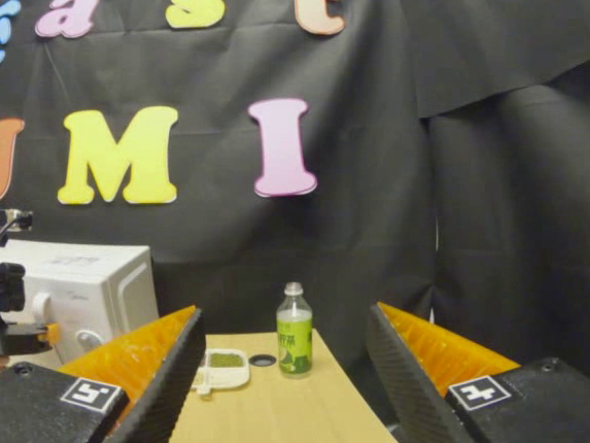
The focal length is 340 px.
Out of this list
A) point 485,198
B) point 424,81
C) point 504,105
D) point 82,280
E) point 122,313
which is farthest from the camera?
point 424,81

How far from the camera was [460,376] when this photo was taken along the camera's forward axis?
0.086 m

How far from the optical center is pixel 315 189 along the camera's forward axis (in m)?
0.858

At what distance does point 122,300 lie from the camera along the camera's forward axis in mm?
470

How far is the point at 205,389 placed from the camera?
0.481 meters

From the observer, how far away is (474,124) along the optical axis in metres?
0.680

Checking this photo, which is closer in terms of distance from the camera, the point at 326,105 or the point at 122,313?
the point at 122,313

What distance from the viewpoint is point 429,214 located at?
2.970 ft

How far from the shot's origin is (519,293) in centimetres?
58.7

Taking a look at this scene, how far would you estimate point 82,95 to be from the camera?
71.9 cm

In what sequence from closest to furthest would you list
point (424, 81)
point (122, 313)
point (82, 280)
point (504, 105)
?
point (82, 280) < point (122, 313) < point (504, 105) < point (424, 81)

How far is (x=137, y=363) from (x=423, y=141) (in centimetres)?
95.0

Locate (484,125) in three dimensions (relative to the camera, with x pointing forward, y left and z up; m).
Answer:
(0.645, -0.444, 0.236)

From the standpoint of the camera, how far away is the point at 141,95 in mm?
762

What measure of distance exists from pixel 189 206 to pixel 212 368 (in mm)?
444

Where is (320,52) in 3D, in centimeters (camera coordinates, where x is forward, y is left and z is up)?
(83.6, -8.2, 54.9)

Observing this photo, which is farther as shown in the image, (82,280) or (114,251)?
(114,251)

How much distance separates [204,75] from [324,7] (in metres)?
0.464

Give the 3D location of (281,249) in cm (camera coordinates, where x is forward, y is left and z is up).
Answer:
(84.9, 3.4, -8.4)

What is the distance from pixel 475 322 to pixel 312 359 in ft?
1.402

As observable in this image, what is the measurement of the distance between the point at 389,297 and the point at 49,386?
3.095ft

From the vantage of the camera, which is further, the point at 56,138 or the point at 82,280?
the point at 56,138

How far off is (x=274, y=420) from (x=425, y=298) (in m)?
0.674
